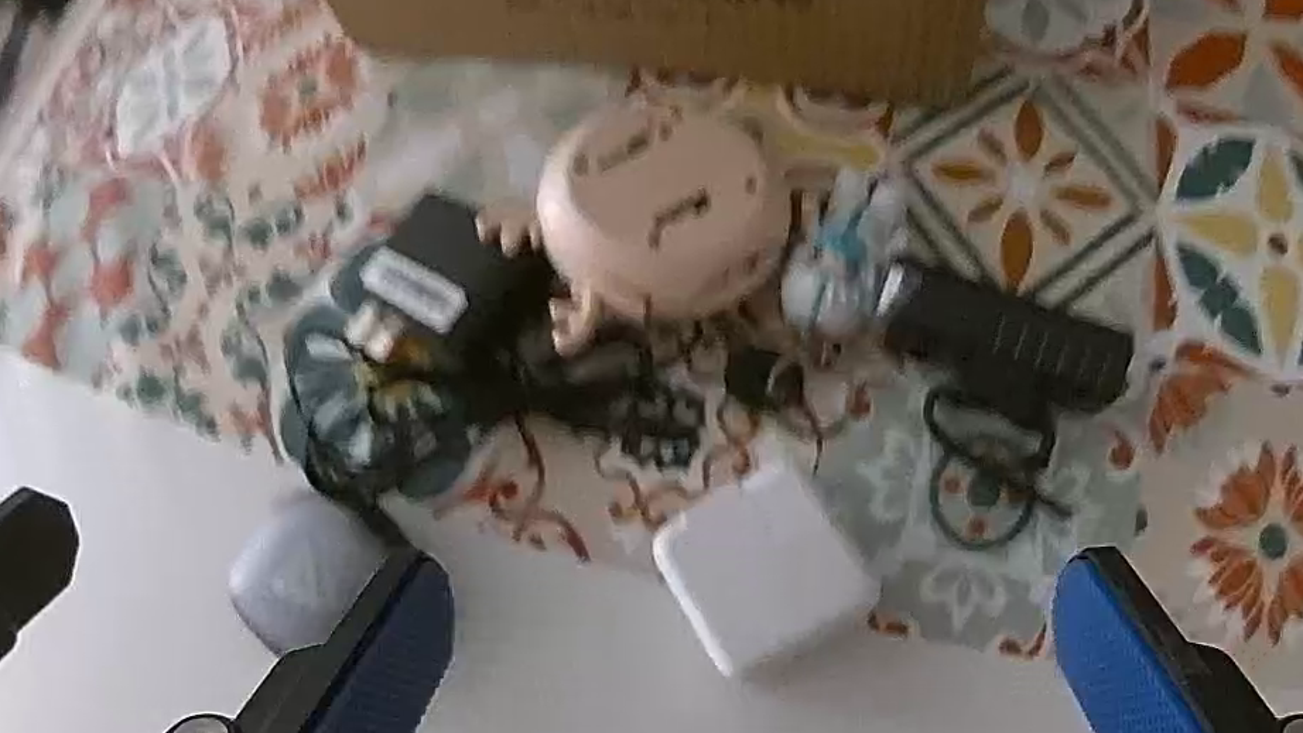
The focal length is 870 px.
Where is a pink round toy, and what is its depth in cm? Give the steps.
Pixel: (669, 211)
Edges: (536, 233), (793, 191)
Apparent size = √((793 − 536)² + (233 − 191)²) = 260 px
True size ≈ 7.2 cm
Distance from the camera = focal length × true size ÷ apparent size = 870 × 7.2 ÷ 260 = 24.1 cm
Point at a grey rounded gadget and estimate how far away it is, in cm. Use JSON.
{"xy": [301, 571], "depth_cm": 20.9}
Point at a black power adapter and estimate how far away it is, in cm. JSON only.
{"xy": [428, 274], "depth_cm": 23.6}
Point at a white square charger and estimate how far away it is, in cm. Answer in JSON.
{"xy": [768, 578], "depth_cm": 20.0}
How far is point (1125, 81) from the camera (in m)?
0.281
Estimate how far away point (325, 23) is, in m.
0.327
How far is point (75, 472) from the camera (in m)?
0.256
